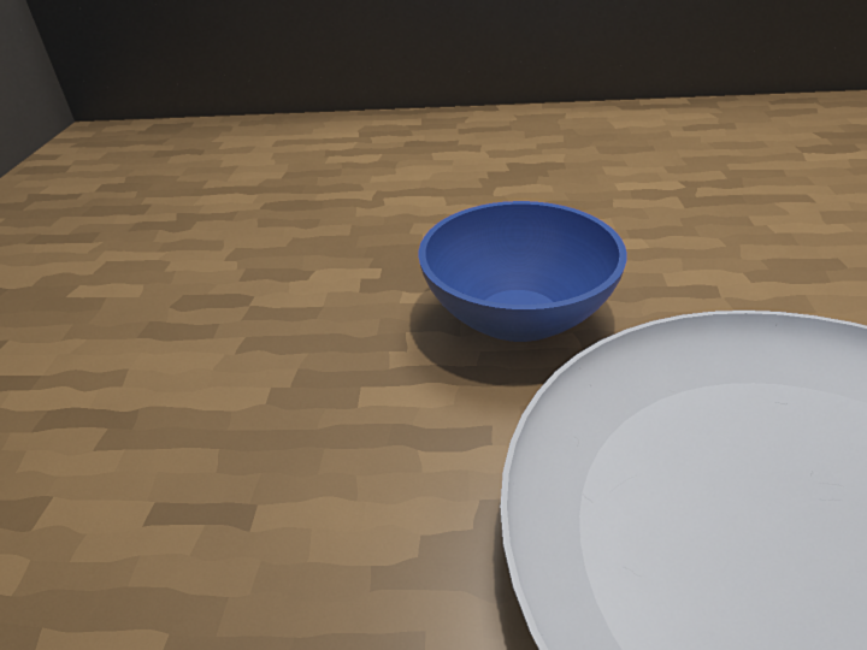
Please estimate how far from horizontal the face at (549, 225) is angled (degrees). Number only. 69
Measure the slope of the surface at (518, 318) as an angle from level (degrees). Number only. 76
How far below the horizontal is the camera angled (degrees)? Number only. 38
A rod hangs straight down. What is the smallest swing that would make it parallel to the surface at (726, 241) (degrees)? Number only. 90
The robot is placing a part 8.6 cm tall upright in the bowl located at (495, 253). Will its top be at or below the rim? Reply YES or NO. NO
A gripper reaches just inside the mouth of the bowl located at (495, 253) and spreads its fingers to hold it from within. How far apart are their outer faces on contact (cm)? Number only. 10.2
